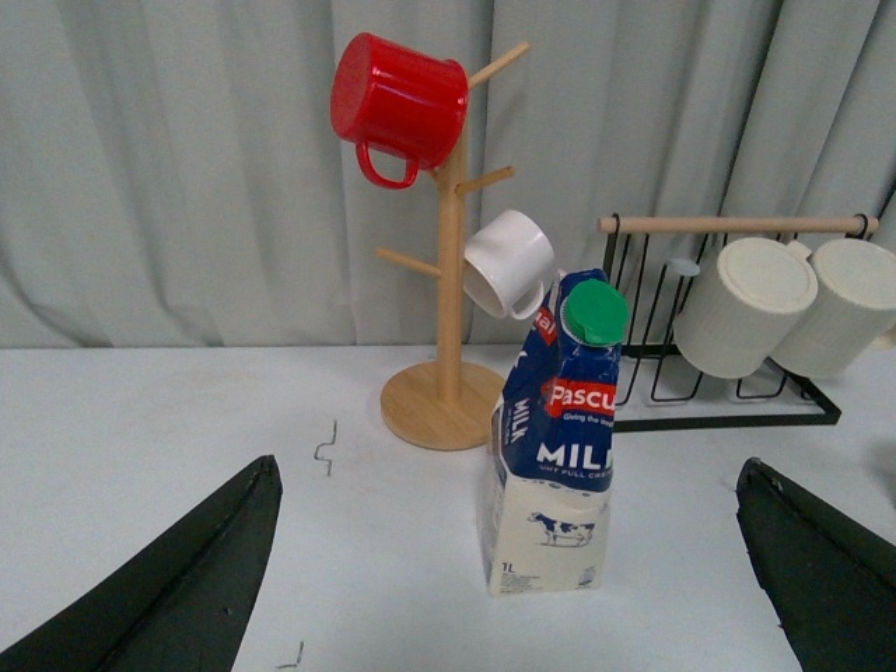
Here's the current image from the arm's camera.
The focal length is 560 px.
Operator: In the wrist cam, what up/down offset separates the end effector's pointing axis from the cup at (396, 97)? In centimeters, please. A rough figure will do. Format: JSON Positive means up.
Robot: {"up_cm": 3}
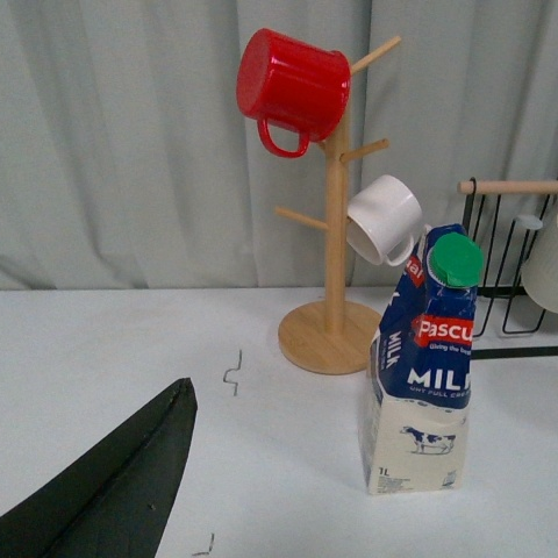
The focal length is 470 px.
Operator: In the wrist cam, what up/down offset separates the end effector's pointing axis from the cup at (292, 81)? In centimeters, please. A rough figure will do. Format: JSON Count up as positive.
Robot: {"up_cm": 3}
